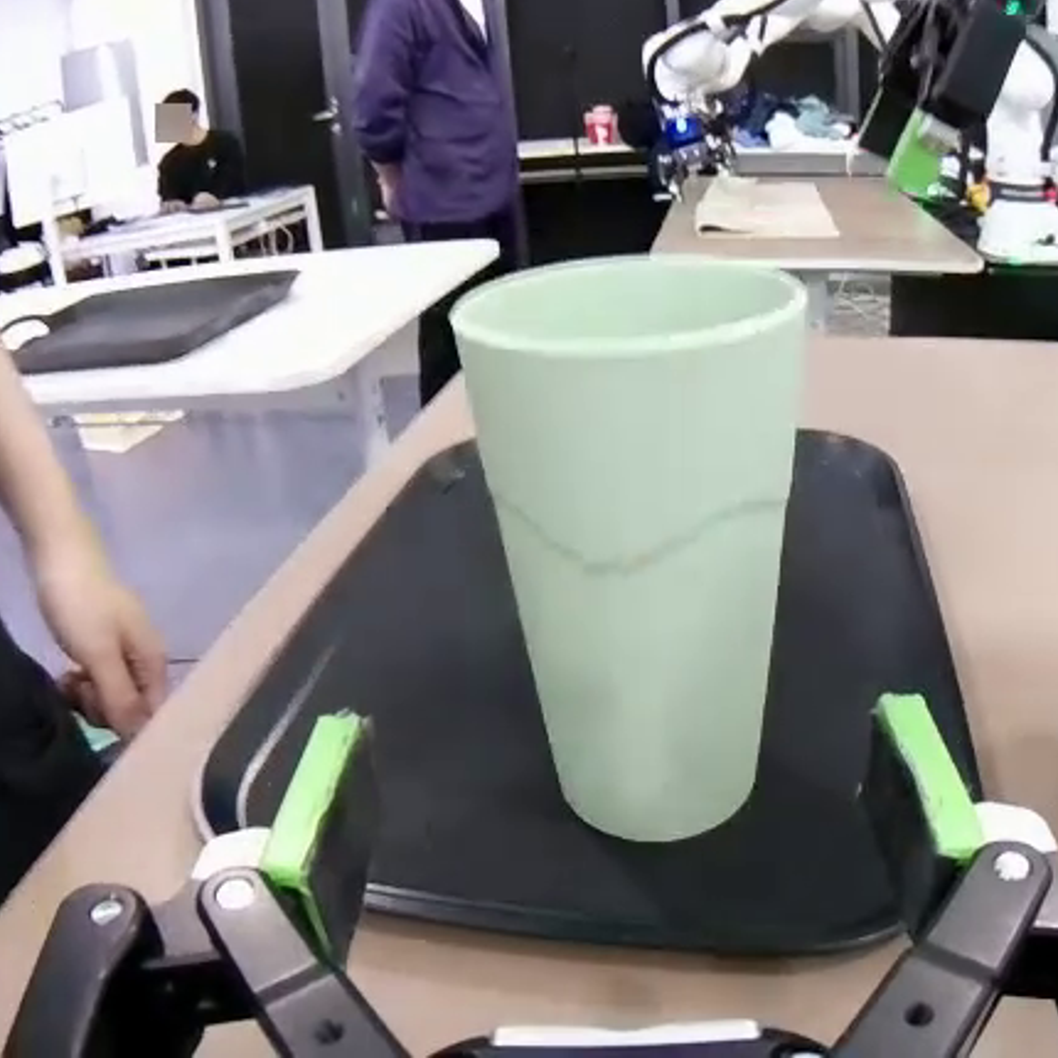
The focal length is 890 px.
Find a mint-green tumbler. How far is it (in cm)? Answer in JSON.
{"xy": [636, 382], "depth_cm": 18.1}
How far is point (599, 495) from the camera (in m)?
0.197
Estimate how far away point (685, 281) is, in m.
0.241
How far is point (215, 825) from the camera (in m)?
0.262
